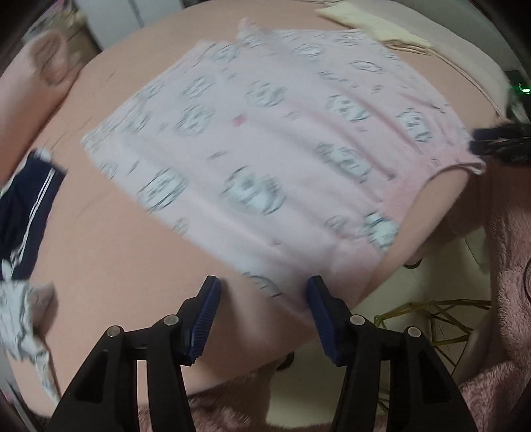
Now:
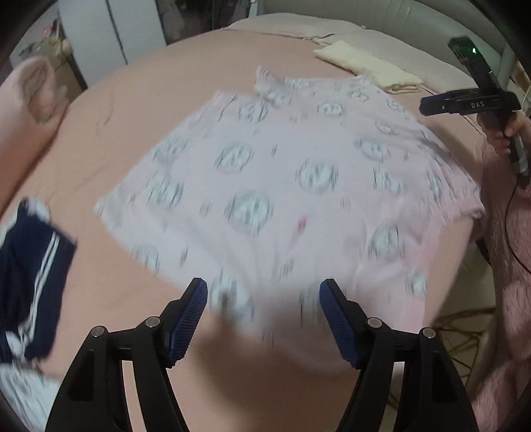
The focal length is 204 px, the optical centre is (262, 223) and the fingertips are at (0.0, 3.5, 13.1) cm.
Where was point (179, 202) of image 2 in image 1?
[144, 126]
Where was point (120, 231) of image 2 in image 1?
[97, 153]
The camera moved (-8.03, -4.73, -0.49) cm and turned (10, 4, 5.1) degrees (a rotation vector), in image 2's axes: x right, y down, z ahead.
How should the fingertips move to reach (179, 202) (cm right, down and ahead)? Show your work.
Same point in image 1: (144, 126)
Lens distortion: too large to triangulate
Depth ≈ 21.7 cm
Right of the camera ≈ -9.4 cm
Down from the camera ≈ -2.4 cm
From the fingertips = (right, down, depth) - fingertips = (-9.4, -2.4, 21.7) - (0.0, 3.5, 13.1) = (-9.4, -5.9, 8.6) cm
Between the fingers? no
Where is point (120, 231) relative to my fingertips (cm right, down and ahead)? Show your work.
Same point in image 1: (97, 153)
Lens distortion: too large to triangulate
Depth ≈ 20.5 cm
Right of the camera ≈ -17.3 cm
Down from the camera ≈ 0.9 cm
From the fingertips = (right, down, depth) - fingertips = (-17.3, 0.9, 20.5) - (0.0, 3.5, 13.1) = (-17.3, -2.6, 7.4) cm
Between the fingers? no
